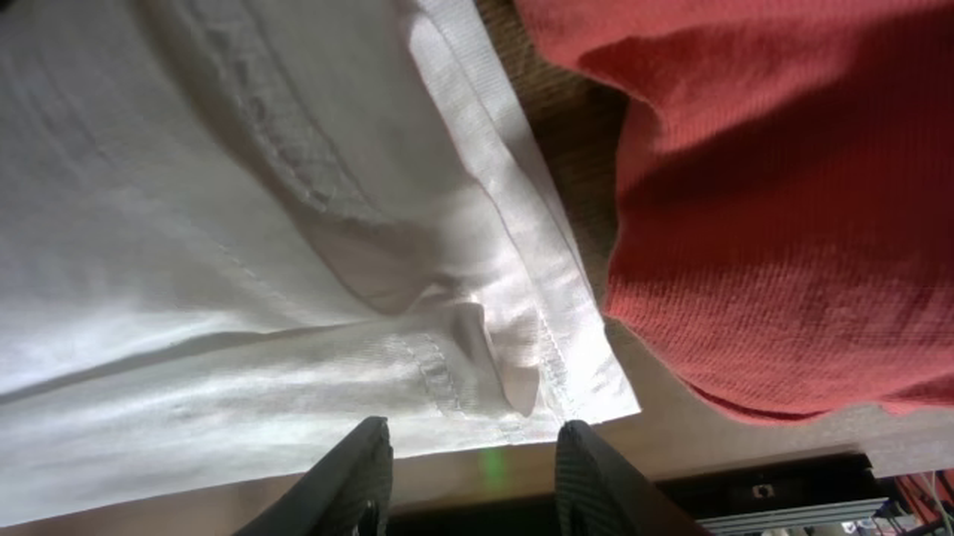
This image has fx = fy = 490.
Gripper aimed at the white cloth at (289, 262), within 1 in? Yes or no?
No.
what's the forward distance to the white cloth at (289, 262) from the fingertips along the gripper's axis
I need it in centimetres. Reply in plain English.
The remaining forward travel before the fingers are even with the white cloth at (289, 262) is 1.3 cm.
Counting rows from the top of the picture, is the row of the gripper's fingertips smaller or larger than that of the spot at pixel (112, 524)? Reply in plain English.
The row number is smaller for the gripper's fingertips.
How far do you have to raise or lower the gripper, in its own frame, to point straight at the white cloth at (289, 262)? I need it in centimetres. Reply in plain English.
The gripper's vertical error to the white cloth at (289, 262), expressed in its own frame, is 3.3 cm up.
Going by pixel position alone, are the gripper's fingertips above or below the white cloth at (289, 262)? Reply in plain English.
The gripper's fingertips appear below the white cloth at (289, 262) in the image.
